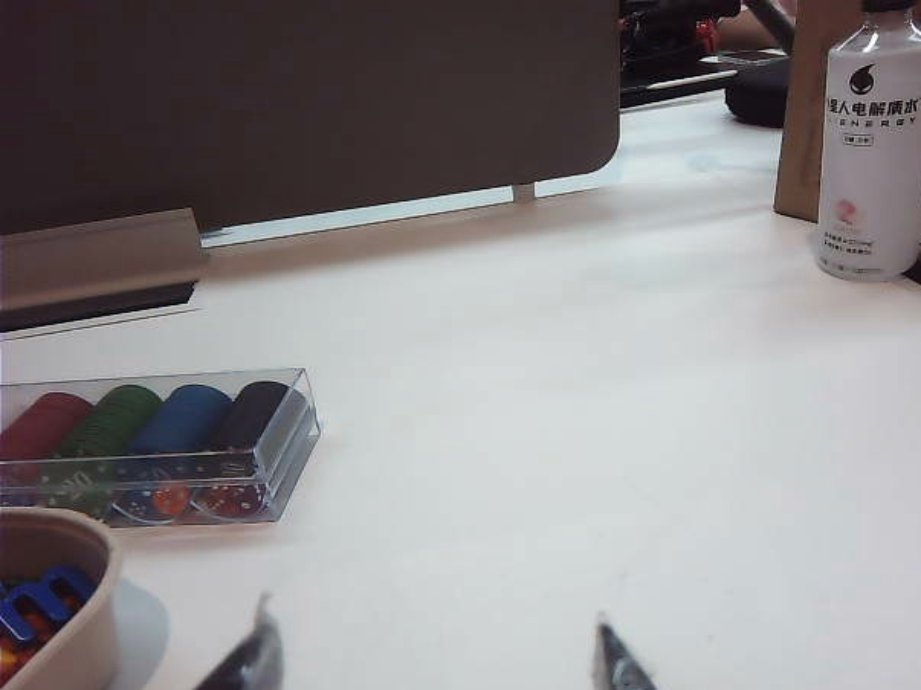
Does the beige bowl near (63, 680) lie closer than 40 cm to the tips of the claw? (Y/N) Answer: Y.
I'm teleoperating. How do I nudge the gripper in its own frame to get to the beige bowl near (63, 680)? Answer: Left by 13.8 cm, then down by 13.0 cm, then forward by 7.8 cm.
